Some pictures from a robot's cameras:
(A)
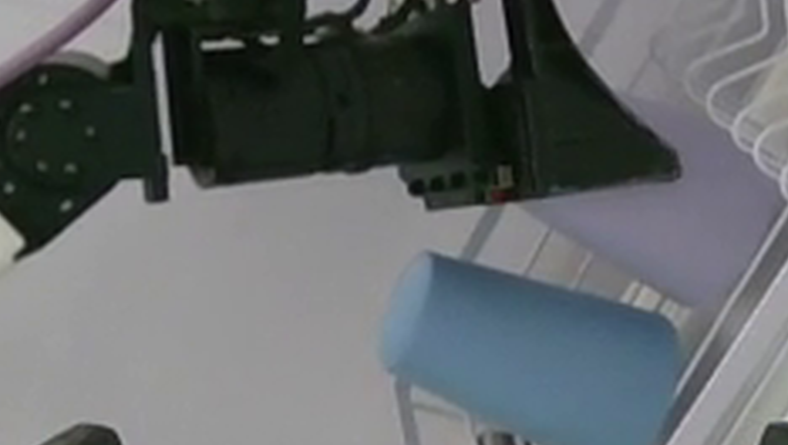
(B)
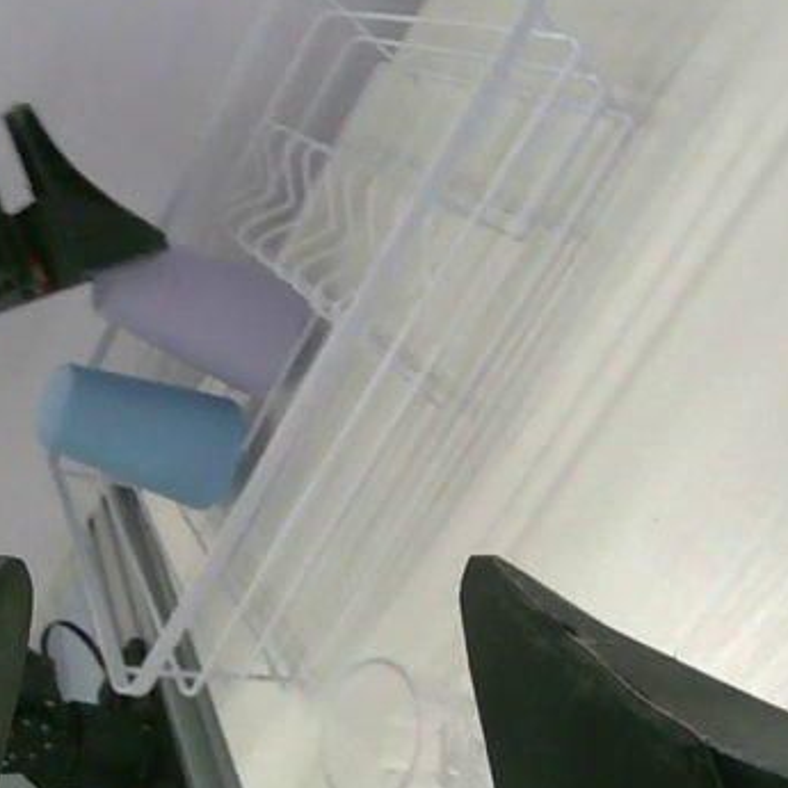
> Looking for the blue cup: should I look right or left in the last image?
Left.
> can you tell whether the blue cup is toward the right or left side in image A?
Right.
